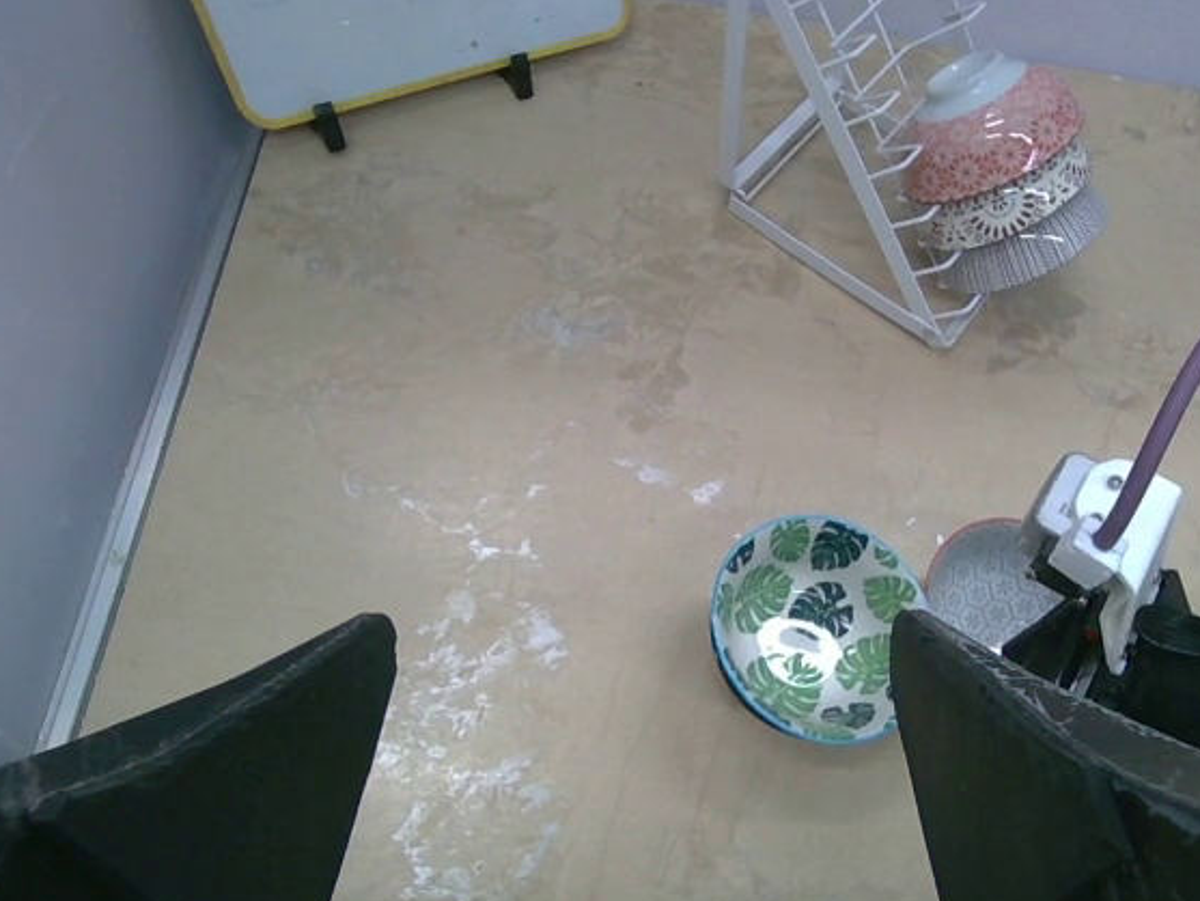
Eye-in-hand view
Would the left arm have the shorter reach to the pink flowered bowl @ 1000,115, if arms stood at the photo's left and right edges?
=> no
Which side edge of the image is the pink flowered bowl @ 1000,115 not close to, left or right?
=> left
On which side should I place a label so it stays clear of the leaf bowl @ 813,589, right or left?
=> left
